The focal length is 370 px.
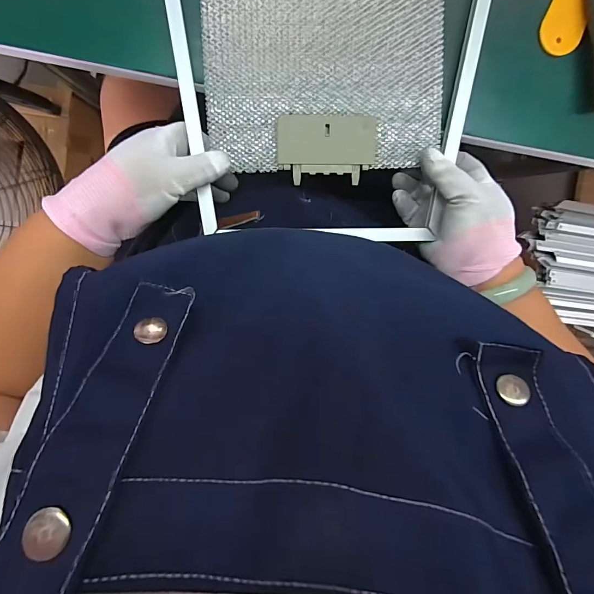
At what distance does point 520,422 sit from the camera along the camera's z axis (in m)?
0.175

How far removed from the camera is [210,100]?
0.946ft

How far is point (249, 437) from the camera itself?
152 mm

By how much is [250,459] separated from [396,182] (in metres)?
0.278

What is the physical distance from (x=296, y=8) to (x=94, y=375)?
1.031ft

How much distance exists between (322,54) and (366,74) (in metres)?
0.042

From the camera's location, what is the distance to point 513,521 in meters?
0.154

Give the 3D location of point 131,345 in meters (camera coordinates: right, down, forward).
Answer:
(-0.074, 0.021, 0.160)

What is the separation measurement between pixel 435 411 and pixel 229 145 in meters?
0.250

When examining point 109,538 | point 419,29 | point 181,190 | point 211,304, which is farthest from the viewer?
point 419,29

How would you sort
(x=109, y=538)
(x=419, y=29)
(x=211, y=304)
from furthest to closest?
(x=419, y=29) > (x=211, y=304) > (x=109, y=538)

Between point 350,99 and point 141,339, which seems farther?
point 350,99

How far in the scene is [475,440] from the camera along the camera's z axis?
0.170 m

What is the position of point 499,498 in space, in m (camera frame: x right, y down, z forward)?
(0.079, 0.079, 0.158)

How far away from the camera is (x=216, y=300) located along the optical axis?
0.185m

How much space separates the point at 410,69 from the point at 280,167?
0.139 m

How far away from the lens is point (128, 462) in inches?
5.14

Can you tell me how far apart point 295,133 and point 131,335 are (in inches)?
8.73

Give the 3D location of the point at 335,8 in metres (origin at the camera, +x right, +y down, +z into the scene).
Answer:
(0.031, -0.242, 0.288)

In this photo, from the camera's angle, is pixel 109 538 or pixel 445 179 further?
pixel 445 179

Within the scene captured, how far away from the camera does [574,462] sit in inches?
6.49

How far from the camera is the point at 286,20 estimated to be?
0.930ft
